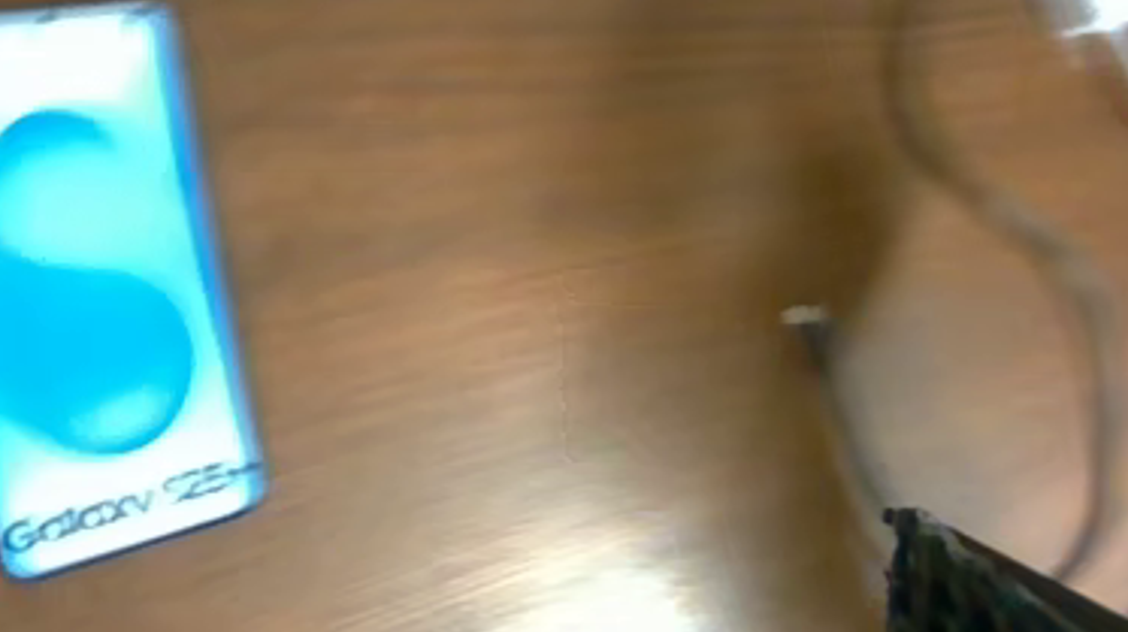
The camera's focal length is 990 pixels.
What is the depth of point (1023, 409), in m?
0.470
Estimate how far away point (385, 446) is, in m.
0.330
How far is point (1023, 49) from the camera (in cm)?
50.1
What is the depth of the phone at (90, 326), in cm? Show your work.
Actual size ≈ 16.2 cm
Opposite edges: (26, 13), (136, 546)
Size in pixels = √((136 - 26)² + (546 - 13)²) = 544 px
Depth = focal length · actual size / size in pixels = 990 · 16.2 / 544 = 29.5 cm
